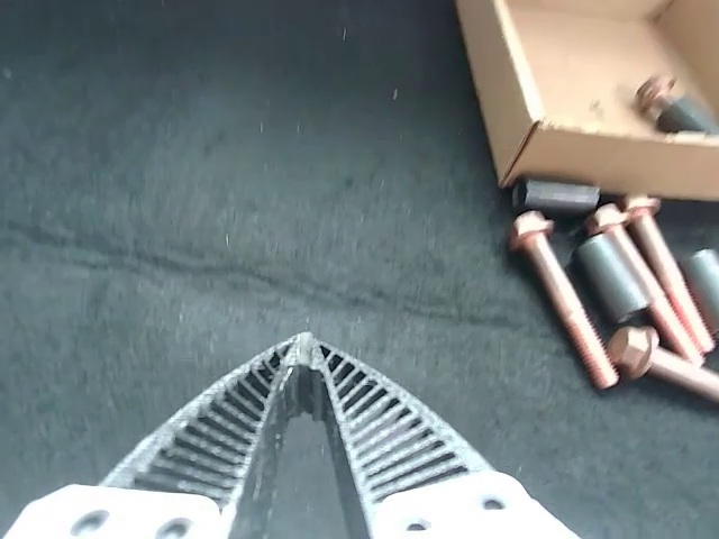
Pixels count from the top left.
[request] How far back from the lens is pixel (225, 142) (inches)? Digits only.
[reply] 9.1
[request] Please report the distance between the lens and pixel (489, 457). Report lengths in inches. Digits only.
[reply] 6.9
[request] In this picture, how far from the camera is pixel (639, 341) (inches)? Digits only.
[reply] 7.4
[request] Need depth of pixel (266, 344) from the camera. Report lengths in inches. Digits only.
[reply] 7.2
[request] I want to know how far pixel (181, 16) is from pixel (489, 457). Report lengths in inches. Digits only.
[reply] 10.2
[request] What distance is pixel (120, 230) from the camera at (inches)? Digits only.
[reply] 7.9
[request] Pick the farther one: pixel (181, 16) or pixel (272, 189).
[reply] pixel (181, 16)
